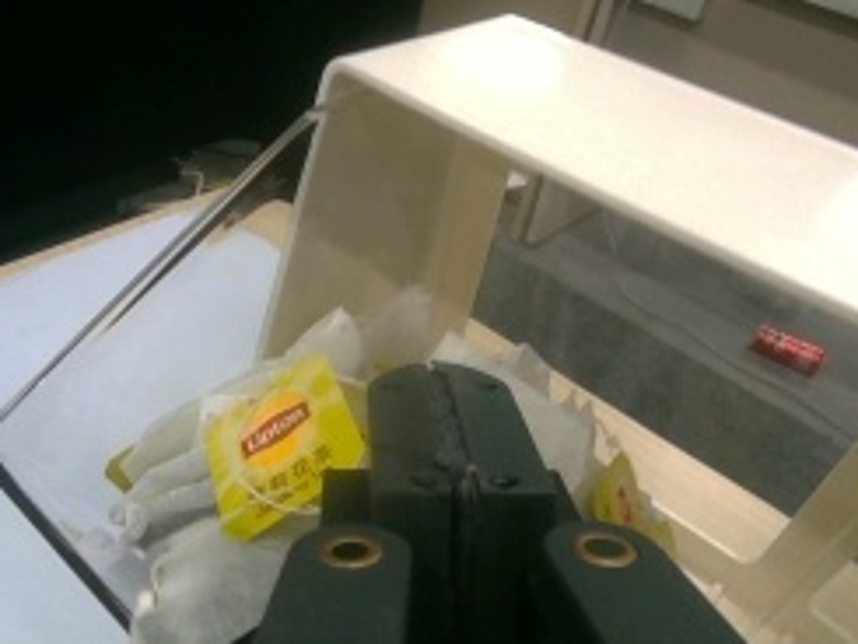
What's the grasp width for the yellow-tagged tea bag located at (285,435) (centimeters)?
2.8
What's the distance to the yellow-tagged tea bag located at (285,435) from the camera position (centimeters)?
13.9
